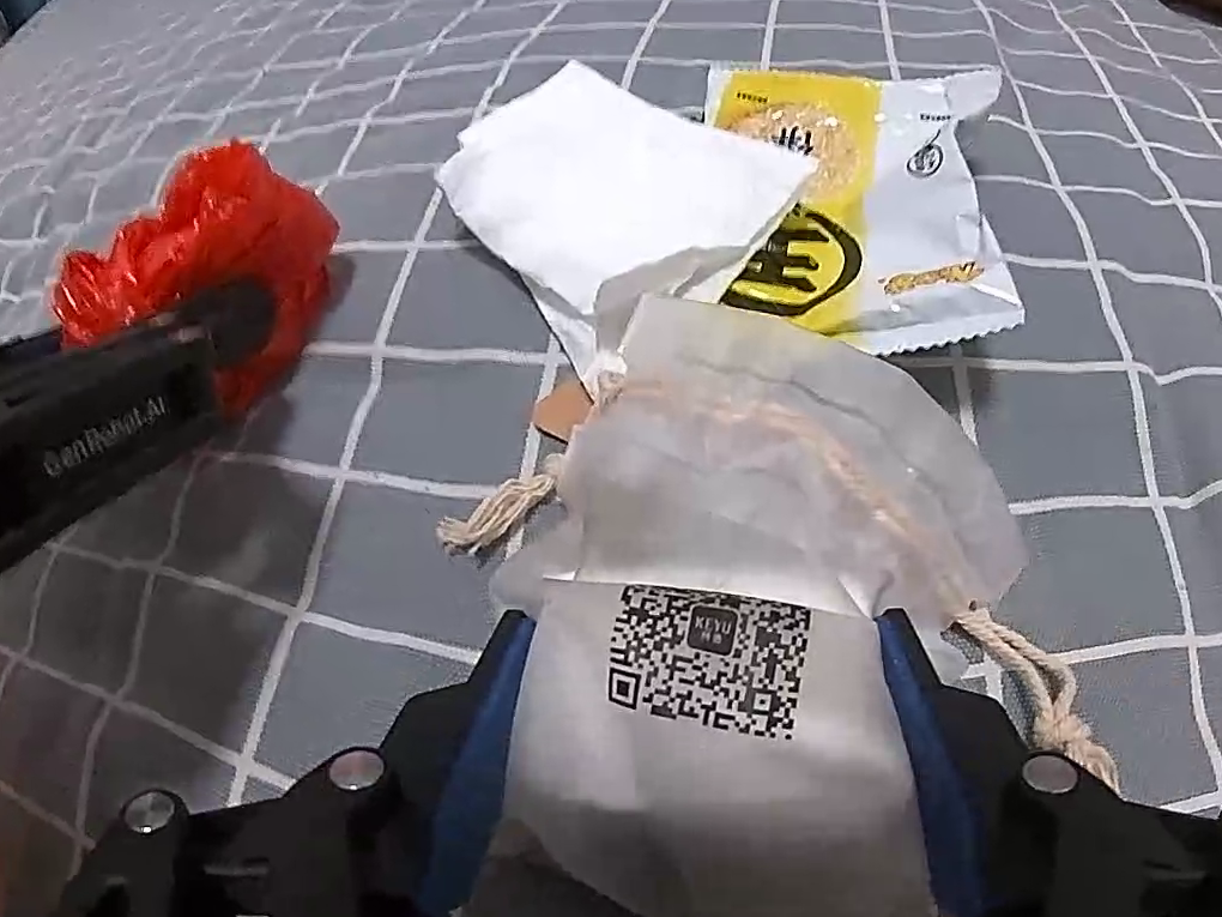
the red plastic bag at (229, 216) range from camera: 5.5 inches.
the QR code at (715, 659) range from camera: 3.8 inches.
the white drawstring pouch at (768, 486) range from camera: 4.7 inches.
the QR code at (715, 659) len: 1.0 inches.
